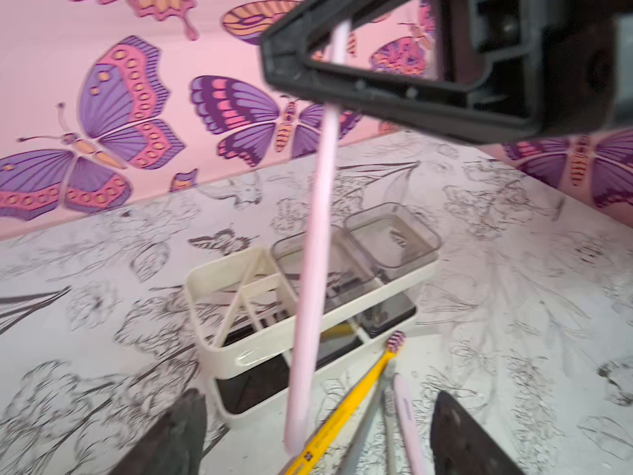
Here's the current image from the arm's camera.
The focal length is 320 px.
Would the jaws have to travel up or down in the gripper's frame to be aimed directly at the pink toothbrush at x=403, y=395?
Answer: down
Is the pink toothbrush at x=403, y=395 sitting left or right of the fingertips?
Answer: right
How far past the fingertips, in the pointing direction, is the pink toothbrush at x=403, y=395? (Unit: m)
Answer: 0.140
